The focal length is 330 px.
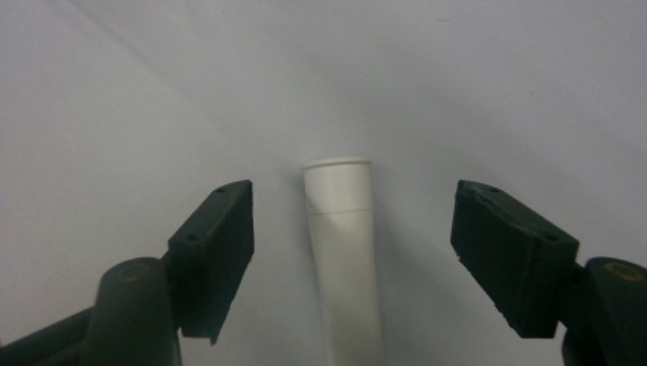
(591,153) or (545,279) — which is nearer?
(545,279)

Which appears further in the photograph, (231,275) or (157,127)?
(157,127)

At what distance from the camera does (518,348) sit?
130mm

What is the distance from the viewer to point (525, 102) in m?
0.138

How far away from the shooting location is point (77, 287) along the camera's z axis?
133 millimetres

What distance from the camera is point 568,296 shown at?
2.65 inches

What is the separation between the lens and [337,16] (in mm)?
142

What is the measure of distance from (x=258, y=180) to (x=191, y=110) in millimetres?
41

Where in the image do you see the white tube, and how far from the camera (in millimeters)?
(344, 252), 112 millimeters

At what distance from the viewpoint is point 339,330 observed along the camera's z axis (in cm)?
11.4

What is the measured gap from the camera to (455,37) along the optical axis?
14.1 centimetres

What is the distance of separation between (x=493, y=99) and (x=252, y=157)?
0.104 metres

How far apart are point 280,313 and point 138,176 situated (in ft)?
0.266

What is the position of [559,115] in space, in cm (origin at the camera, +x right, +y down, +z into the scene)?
(9.9, -2.8, 13.8)

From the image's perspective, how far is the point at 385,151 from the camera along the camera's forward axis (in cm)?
13.7

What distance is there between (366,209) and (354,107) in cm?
4.8

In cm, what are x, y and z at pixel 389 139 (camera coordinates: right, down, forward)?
(2.8, -1.8, 13.7)

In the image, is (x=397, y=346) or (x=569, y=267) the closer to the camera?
(x=569, y=267)
